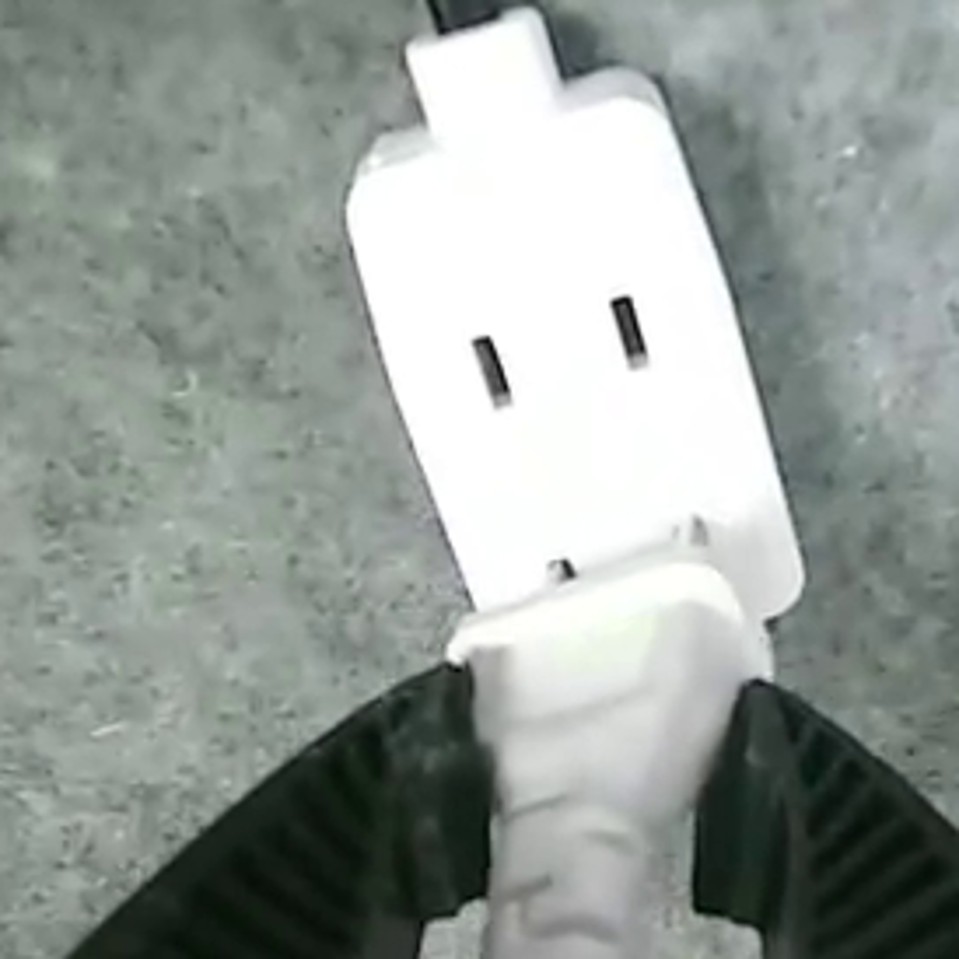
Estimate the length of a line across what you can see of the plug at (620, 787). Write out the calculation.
Actual size ≈ 2.9 cm
Edge pixels: (602, 572), (633, 938)
Size in pixels = sqrt((633 - 602)^2 + (938 - 572)^2) = 367 px
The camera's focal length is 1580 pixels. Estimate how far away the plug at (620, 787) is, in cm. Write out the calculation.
Distance from the camera = focal length * actual size / size in pixels = 1580 * 2.9 / 367 = 12.5 cm
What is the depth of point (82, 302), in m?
0.151
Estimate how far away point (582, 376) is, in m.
0.137
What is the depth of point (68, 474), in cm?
15.9
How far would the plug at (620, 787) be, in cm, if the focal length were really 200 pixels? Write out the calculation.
Distance from the camera = focal length * actual size / size in pixels = 200 * 2.9 / 367 = 1.6 cm
